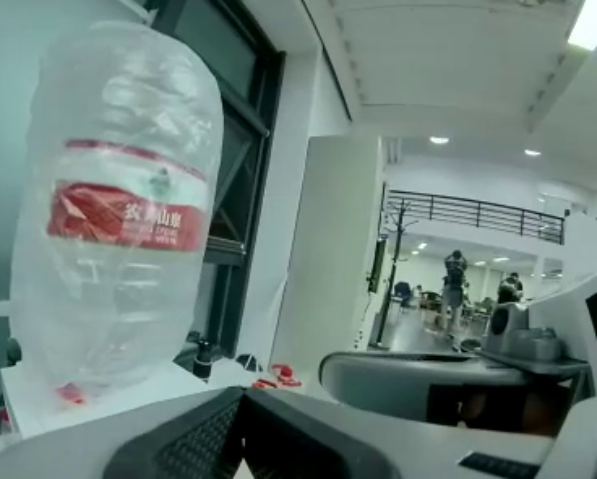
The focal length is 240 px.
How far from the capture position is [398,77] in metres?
2.140

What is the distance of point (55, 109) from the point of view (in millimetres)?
154

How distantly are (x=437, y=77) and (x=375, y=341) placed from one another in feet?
9.667

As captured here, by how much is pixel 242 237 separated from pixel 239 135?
2.129ft

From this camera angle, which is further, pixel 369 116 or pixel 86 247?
pixel 369 116

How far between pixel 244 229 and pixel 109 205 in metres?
1.317

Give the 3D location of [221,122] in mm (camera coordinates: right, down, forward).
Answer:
(-104, -172, 328)

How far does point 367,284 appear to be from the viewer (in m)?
1.467

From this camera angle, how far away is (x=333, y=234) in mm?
1367

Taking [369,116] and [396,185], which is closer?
[369,116]

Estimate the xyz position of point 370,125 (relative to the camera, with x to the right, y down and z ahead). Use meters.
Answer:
(0.837, -1.269, 2.707)

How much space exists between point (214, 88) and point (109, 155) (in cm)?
17.6

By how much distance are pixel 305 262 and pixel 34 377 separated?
129.5cm

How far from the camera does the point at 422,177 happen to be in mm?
6695

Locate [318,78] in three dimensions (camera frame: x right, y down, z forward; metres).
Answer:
(0.183, -1.135, 1.629)

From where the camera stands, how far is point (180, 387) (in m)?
0.314

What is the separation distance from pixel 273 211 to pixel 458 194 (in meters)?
6.697

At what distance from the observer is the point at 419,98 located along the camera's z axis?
234.0cm

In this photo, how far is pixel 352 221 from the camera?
1341 millimetres

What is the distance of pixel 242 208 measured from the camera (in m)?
1.516

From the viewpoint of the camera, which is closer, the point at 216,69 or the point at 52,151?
the point at 52,151

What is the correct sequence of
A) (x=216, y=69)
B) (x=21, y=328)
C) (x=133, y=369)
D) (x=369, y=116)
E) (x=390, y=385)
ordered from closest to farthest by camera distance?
(x=390, y=385), (x=21, y=328), (x=133, y=369), (x=216, y=69), (x=369, y=116)

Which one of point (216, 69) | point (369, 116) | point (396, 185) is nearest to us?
point (216, 69)
